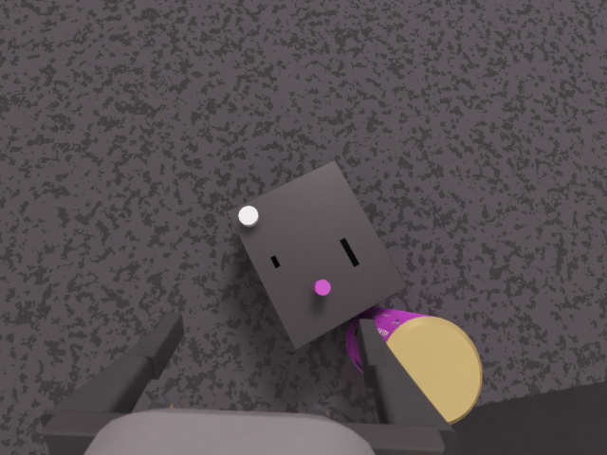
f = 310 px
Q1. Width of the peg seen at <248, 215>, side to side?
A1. Approximately 15 mm

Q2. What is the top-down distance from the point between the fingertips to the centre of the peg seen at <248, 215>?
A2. Approximately 74 mm

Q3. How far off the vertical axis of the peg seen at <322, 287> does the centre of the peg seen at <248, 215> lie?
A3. Approximately 78 mm

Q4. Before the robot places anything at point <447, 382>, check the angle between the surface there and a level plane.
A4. Approximately 0°

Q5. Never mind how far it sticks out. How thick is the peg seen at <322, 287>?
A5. Approximately 11 mm

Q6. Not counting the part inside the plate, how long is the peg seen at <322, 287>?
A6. Approximately 17 mm

